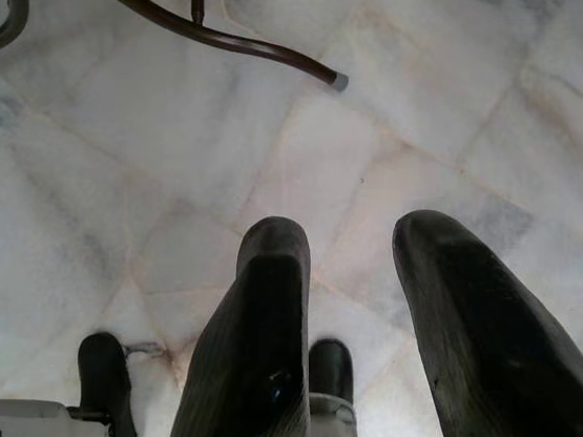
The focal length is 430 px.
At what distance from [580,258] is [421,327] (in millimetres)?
669

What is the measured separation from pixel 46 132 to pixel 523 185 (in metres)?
0.735

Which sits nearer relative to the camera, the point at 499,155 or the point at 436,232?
the point at 436,232

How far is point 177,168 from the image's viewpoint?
0.657m

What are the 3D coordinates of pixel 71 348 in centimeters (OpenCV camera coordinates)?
(-32.7, 19.4, 63.9)

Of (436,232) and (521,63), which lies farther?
(521,63)

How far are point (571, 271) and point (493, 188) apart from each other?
166mm

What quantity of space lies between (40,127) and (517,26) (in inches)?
29.71

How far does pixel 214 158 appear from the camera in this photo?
65.6 centimetres

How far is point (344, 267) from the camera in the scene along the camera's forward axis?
0.633 meters

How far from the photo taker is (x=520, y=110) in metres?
0.645

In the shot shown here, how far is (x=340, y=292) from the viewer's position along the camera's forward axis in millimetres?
629

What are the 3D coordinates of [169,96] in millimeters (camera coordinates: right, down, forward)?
(-188, -189, 667)

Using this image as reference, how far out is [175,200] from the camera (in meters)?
0.654

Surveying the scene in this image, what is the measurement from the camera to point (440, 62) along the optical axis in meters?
0.656

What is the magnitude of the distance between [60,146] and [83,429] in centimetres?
41.4

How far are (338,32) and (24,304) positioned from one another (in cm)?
63.2

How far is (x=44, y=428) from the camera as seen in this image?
1.363 feet

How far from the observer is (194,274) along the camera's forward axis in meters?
0.644

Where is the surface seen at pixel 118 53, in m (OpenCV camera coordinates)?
(-0.271, -0.259, 0.676)
